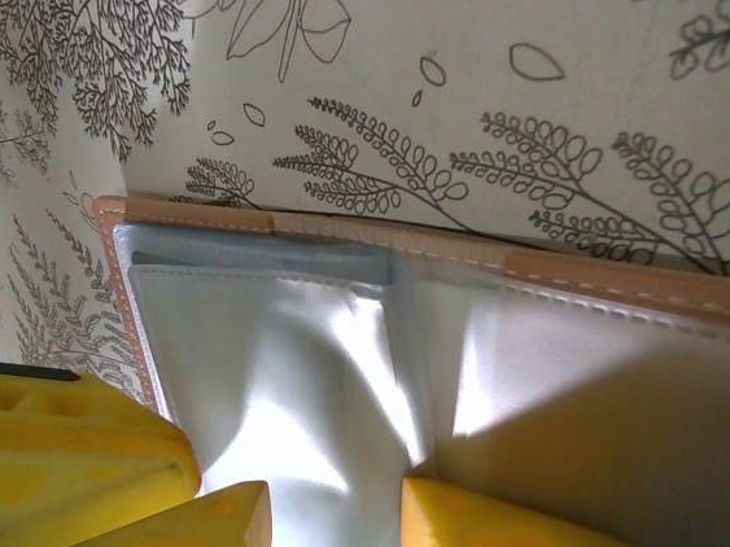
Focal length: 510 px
How far left or right, up or down, and forward or back must the fingertips move to reach the holder at (x=586, y=279) (m)? Use a full sentence.
The gripper-frame move from the fingertips to the holder at (x=586, y=279) is 0.030 meters to the right, 0.049 meters up and 0.012 meters back.

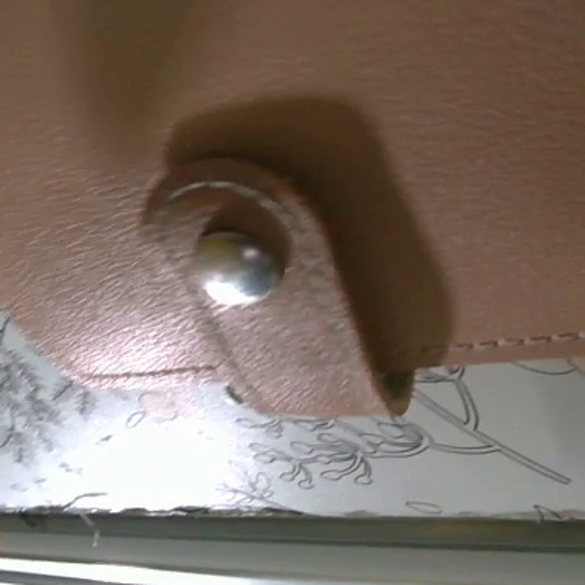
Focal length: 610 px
How far left or right, up or down, and forward or back must the fingertips move to reach the card holder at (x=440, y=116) (m)? Use a full sentence.
The gripper-frame move from the fingertips to the card holder is 0.012 meters to the right, 0.062 meters up and 0.013 meters back.

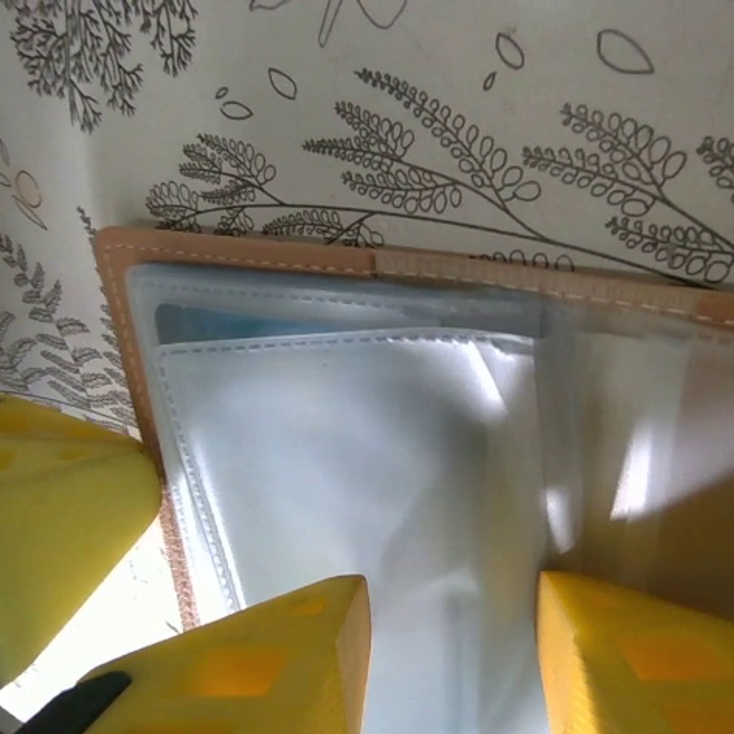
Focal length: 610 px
How far left or right, up or down, and forward or back must the fingertips move to reach the blue strip at (x=250, y=321) (m)? Use a full sentence.
The gripper-frame move from the fingertips to the blue strip at (x=250, y=321) is 0.033 meters to the left, 0.037 meters up and 0.023 meters forward.

